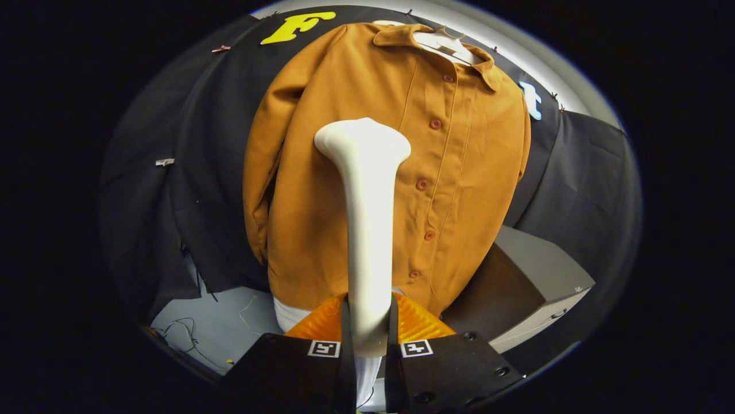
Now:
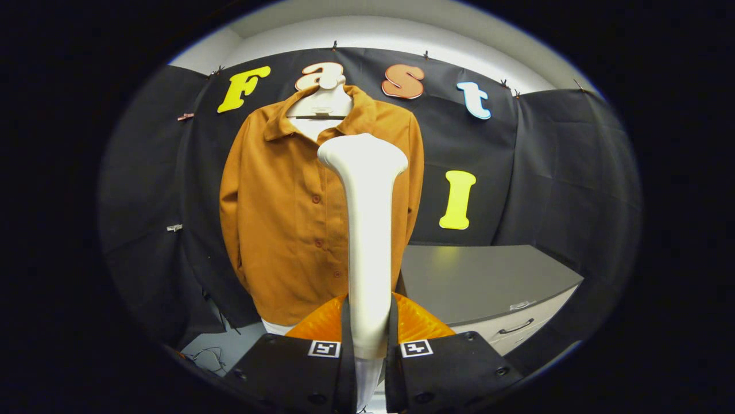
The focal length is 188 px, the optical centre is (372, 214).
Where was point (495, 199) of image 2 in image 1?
[525, 194]
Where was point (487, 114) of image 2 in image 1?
[539, 115]
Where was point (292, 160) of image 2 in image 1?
[409, 73]
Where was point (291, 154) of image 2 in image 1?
[409, 67]
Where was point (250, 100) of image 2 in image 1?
[304, 36]
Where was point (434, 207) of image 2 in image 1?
hidden
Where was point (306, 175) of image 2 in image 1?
[428, 93]
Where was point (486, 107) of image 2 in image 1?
[539, 110]
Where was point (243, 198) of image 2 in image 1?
[312, 96]
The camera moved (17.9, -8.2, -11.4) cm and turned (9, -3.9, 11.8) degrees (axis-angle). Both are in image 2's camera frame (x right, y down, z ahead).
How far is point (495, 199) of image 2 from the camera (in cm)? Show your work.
In image 1: (525, 194)
Lens distortion: too large to triangulate
Depth: about 81.8 cm
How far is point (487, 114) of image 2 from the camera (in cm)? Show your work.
In image 1: (539, 115)
Lens distortion: too large to triangulate
Depth: about 67.5 cm
